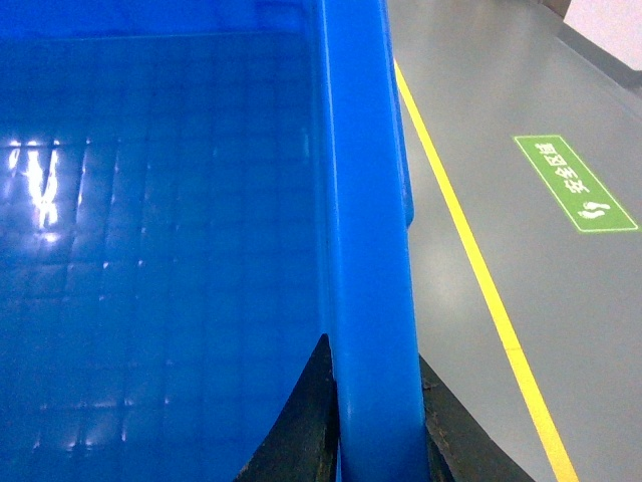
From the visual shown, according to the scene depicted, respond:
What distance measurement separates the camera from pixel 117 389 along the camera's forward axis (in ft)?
0.721

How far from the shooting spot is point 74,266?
9.45 inches

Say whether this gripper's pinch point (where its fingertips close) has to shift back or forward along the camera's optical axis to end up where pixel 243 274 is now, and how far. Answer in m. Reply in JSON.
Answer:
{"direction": "forward", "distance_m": 0.138}

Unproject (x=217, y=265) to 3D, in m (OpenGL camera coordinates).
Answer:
(-0.066, -0.010, -0.240)

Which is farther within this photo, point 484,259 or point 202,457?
point 484,259

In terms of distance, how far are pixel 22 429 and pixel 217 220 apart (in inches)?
6.00

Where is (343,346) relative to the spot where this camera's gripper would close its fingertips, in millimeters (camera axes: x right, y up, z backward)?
(-6, 5, 29)

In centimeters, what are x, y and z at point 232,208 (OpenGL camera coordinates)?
(-6.0, 2.6, -25.1)

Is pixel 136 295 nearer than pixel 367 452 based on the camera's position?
No

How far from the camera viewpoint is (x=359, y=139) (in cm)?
8.6

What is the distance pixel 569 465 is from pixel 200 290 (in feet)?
4.141

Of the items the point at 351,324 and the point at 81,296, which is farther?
the point at 81,296

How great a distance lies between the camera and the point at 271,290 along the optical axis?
236 millimetres

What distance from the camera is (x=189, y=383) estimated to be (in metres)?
0.221

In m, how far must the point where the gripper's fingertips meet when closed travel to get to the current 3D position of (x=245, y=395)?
0.141

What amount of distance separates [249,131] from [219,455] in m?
0.195

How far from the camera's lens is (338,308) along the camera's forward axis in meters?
0.078

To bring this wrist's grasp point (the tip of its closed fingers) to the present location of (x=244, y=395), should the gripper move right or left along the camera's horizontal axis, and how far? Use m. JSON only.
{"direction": "left", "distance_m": 0.055}

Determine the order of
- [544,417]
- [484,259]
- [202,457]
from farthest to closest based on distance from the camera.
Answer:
[484,259], [544,417], [202,457]

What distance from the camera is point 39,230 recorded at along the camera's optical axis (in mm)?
246

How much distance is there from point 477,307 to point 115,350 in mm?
1360

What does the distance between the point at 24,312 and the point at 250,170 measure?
0.156m

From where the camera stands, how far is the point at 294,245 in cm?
24.5

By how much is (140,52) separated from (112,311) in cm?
18.2

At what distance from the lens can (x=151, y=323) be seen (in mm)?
230

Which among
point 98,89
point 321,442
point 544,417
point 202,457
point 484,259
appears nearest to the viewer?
point 321,442

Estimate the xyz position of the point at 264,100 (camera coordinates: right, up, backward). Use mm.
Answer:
(-43, 101, -272)
